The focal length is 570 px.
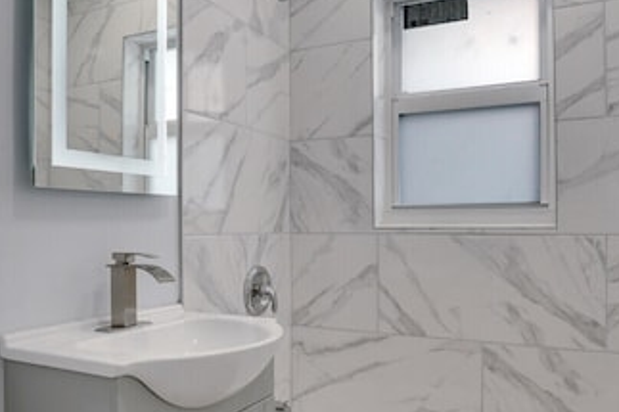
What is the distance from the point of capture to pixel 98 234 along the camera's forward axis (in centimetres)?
148

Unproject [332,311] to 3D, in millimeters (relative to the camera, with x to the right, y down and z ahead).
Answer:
(87, 447, 2418)

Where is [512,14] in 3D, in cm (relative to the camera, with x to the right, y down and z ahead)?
(77, -74, 240)

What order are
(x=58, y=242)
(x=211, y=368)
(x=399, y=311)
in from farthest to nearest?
(x=399, y=311) → (x=58, y=242) → (x=211, y=368)

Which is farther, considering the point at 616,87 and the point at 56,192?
the point at 616,87

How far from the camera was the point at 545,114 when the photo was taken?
7.42 feet

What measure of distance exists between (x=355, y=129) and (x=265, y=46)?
0.50 meters

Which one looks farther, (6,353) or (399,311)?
(399,311)

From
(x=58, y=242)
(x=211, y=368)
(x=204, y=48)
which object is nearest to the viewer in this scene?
(x=211, y=368)

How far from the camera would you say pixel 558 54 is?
2146 mm

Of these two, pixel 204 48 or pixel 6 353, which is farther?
pixel 204 48

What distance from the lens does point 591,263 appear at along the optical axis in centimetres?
207

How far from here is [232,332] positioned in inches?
59.5

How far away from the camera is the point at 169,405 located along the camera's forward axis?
3.81 feet

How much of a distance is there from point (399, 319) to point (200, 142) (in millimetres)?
1052

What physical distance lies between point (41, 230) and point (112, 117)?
375 mm

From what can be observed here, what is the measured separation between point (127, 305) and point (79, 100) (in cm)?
53

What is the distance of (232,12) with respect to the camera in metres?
2.12

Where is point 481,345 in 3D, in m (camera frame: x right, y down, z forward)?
(0.63, 0.52, 2.18)

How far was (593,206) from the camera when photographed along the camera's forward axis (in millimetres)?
2075

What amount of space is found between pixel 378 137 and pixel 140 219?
3.79 ft

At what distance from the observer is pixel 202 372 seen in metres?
1.11

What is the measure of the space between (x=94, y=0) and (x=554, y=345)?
185 cm
